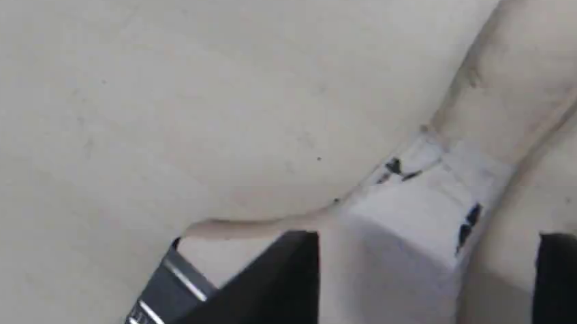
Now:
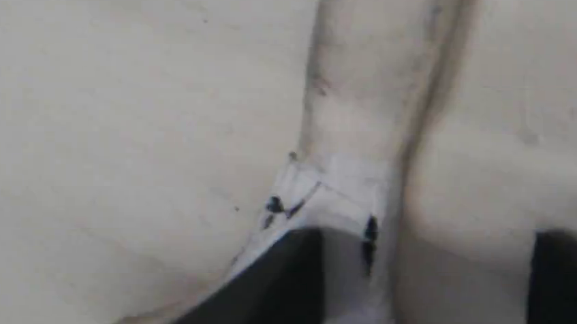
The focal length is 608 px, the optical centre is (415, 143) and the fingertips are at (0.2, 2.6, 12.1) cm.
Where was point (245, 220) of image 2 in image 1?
[328, 171]
